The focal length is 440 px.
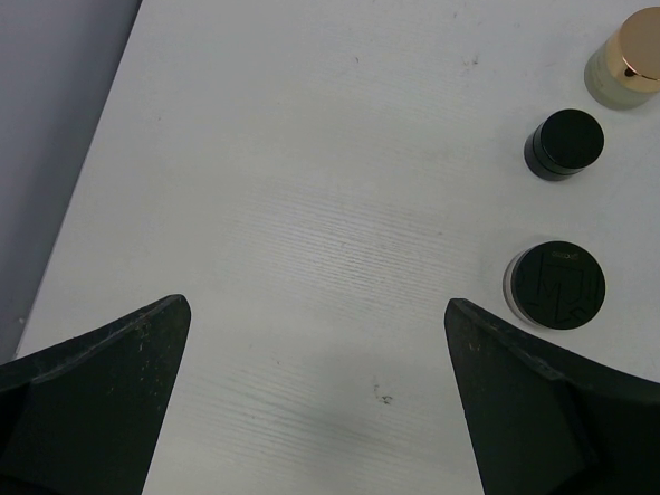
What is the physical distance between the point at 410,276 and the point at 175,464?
0.727ft

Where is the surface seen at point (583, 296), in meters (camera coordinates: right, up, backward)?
(0.173, -0.034, -0.293)

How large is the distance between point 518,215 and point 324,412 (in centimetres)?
20.8

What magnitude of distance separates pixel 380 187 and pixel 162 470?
0.875ft

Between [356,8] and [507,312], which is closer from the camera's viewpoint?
[507,312]

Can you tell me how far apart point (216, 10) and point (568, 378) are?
1.290ft

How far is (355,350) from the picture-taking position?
0.32 metres

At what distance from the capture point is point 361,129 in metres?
0.35

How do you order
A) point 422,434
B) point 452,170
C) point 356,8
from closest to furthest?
point 422,434 → point 452,170 → point 356,8

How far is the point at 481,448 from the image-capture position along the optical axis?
0.374ft

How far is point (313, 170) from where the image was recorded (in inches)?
13.55

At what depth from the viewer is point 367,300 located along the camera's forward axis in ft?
1.07

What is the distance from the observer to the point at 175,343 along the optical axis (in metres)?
0.14

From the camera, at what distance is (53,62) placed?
33.9 cm

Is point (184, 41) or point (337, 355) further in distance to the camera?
point (184, 41)

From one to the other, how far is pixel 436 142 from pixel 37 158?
316 millimetres

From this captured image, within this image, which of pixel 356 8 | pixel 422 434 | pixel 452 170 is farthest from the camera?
pixel 356 8

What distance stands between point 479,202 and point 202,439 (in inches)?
10.74

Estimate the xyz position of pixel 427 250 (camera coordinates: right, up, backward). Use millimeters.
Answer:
(73, -3, -330)

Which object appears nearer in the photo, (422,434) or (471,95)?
(422,434)

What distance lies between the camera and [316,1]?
366mm

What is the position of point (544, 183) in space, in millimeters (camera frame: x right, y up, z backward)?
(165, 49, -333)

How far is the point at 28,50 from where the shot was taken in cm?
31.7
